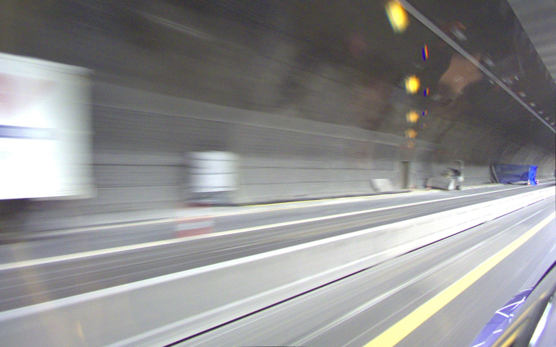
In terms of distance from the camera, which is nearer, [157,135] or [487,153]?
[157,135]

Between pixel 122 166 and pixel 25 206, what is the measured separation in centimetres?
368

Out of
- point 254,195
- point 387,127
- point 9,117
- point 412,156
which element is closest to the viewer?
point 9,117

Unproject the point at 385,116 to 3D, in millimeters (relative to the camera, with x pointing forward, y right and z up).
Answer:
(17221, 6689, 3104)

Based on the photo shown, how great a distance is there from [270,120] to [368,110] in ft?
21.4

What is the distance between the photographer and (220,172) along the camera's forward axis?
1004 cm

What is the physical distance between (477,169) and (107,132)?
36.4 meters

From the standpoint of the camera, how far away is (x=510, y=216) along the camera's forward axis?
374 inches

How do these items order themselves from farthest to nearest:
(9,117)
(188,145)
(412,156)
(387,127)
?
1. (412,156)
2. (387,127)
3. (188,145)
4. (9,117)

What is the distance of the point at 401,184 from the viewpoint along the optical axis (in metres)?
19.9

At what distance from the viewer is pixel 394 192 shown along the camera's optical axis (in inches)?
683

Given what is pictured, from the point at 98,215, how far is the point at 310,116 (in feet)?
30.9

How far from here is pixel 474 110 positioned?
904 inches

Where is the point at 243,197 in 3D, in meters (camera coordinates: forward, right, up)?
(11.50, -1.24, -1.06)

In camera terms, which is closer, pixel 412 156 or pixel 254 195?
pixel 254 195

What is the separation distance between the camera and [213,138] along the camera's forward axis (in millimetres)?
10935

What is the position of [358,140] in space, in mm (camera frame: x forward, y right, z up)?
(16834, 4930, 1649)

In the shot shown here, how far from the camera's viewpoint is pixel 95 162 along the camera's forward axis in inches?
334

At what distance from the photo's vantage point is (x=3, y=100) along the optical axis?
14.8 feet

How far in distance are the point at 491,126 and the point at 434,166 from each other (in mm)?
9553

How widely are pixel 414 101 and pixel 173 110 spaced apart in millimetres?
14474

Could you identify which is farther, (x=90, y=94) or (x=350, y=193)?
(x=350, y=193)

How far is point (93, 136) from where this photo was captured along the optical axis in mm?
8431
